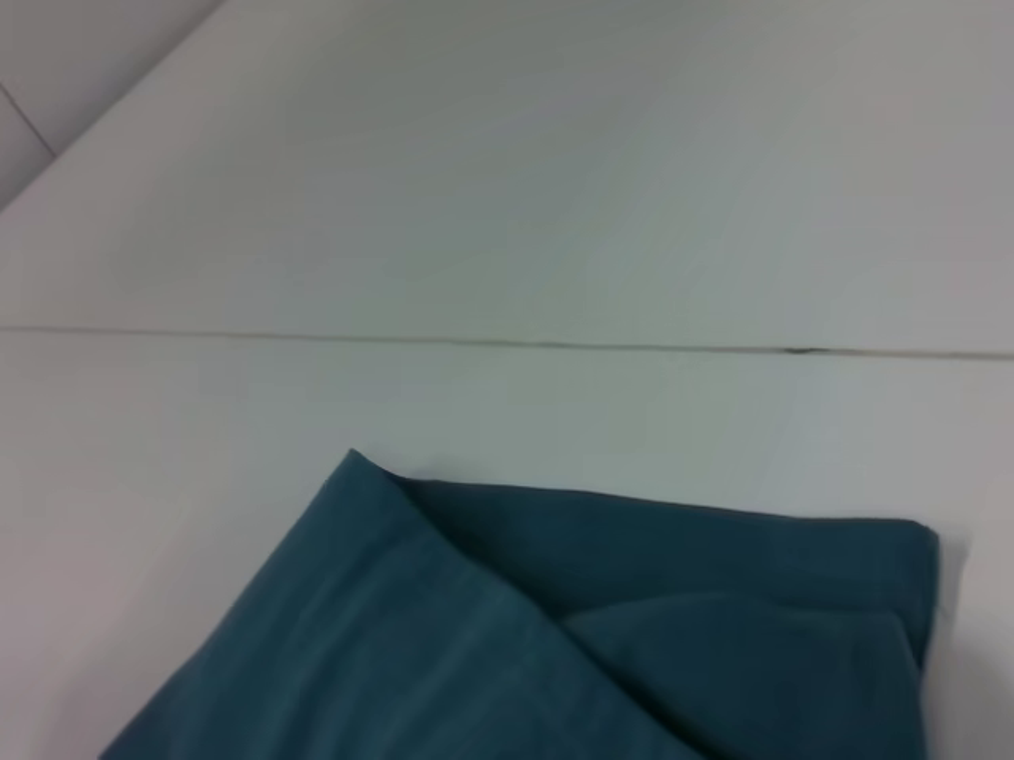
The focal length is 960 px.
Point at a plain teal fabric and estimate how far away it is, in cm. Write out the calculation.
Pixel: (449, 621)
Opposite edges: (235, 606), (932, 606)
Apparent span = 932 - 235 = 697 px
Actual span ≈ 21.8 cm
Depth = focal length · actual span / apparent span = 960 · 21.8 / 697 = 30.0 cm
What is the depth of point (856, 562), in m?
0.282
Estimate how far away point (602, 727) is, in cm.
23.8
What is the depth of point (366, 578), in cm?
31.2
